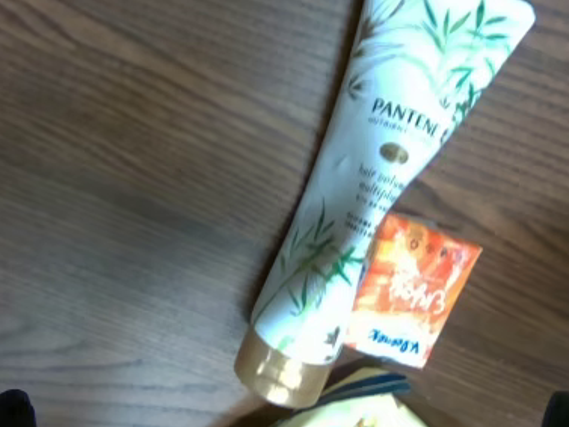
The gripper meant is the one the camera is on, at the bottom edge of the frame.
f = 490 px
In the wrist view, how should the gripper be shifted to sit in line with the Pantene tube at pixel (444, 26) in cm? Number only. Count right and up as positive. (7.0, 6.5)
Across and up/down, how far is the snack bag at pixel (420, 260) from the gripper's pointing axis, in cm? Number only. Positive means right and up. (7.0, -4.1)
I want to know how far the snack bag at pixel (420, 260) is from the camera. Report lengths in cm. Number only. 24.2
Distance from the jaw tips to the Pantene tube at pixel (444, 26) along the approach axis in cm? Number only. 15.4
